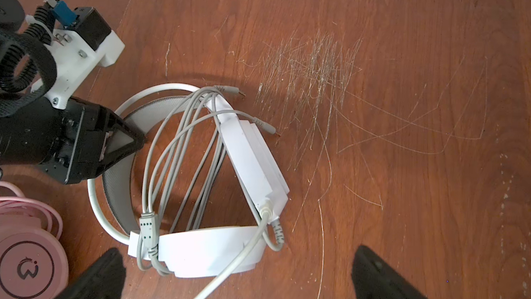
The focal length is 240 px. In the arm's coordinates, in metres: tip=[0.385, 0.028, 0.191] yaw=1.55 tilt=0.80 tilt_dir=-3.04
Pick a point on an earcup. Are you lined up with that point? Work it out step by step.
Earcup: pixel (216, 255)
Going straight down, the gripper lands at: (248, 238)
Error right in the picture ≈ -0.025 m
Error up in the picture ≈ -0.013 m
Picture right, in the arm's axes = (cos(yaw), sin(yaw)) = (cos(1.55), sin(1.55)) = (0.021, 1.000)
Picture up, in the arm's axes = (-sin(yaw), cos(yaw)) = (-1.000, 0.021)
Move = error right × picture right + error up × picture up = -0.025 × (0.021, 1.000) + (-0.013) × (-1.000, 0.021) = (0.012, -0.025) m
Target = tip + move = (0.385, 0.028) + (0.012, -0.025) = (0.397, 0.003) m
Distance to move = √(0.012² + (-0.025)²) = 0.028 m
Lined up (within 0.02 m)? 0.028 ≥ 0.02, so no
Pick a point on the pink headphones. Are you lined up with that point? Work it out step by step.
Pink headphones: pixel (3, 270)
Going straight down, the gripper lands at: (248, 238)
Error right in the picture ≈ -0.224 m
Error up in the picture ≈ -0.030 m
Picture right, in the arm's axes = (cos(yaw), sin(yaw)) = (cos(1.55), sin(1.55)) = (0.021, 1.000)
Picture up, in the arm's axes = (-sin(yaw), cos(yaw)) = (-1.000, 0.021)
Move = error right × picture right + error up × picture up = -0.224 × (0.021, 1.000) + (-0.030) × (-1.000, 0.021) = (0.025, -0.225) m
Target = tip + move = (0.385, 0.028) + (0.025, -0.225) = (0.410, -0.197) m
Distance to move = √(0.025² + (-0.225)²) = 0.226 m
Lined up (within 0.02 m)? 0.226 ≥ 0.02, so no
